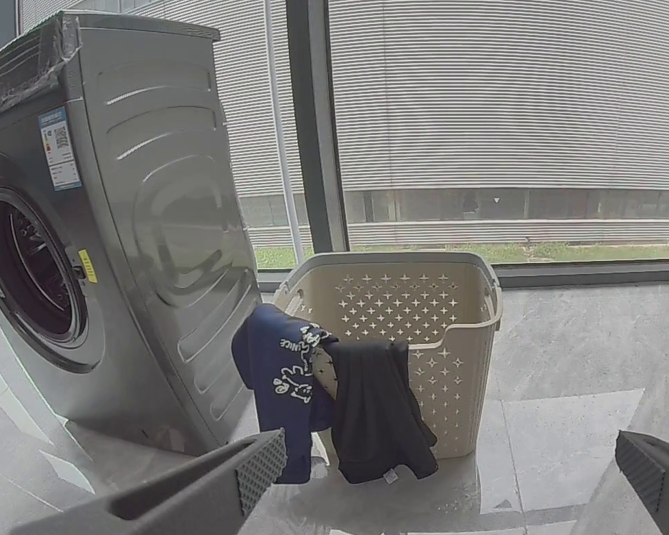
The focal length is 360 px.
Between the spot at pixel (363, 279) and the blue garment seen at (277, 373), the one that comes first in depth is the blue garment seen at (277, 373).
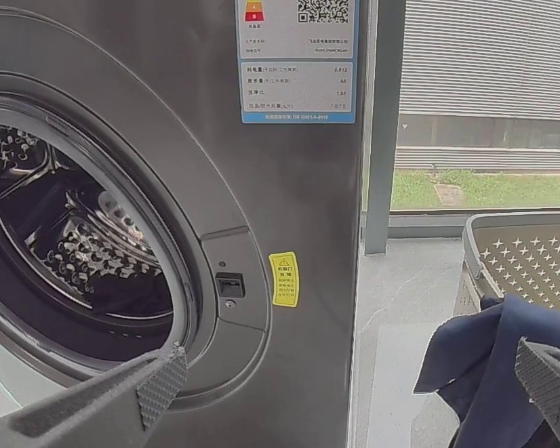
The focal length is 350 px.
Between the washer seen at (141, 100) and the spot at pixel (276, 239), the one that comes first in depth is the washer seen at (141, 100).
